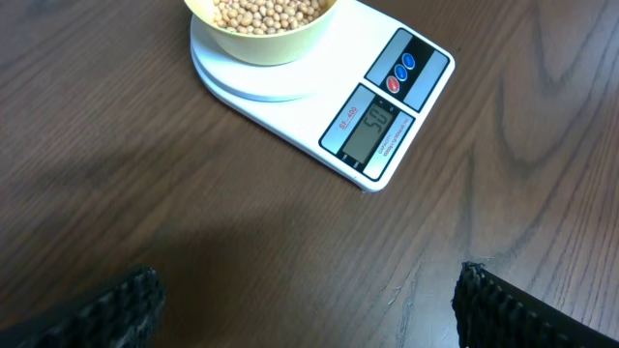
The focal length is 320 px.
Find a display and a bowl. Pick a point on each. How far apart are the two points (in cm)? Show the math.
Display: at (372, 127), depth: about 25.1 cm
Bowl: at (263, 49), depth: about 21.6 cm
Offset in the image plane: about 9.5 cm
Depth offset = 25.1 - 21.6 = 3.5 cm
Total distance = sqrt(offset in the image plane^2 + depth offset^2) = sqrt(9.5^2 + 3.5^2) = 10.1 cm
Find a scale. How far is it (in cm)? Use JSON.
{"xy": [344, 101], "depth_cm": 25.4}
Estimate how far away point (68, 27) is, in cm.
30.4
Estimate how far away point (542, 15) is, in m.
0.320
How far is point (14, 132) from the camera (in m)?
0.263
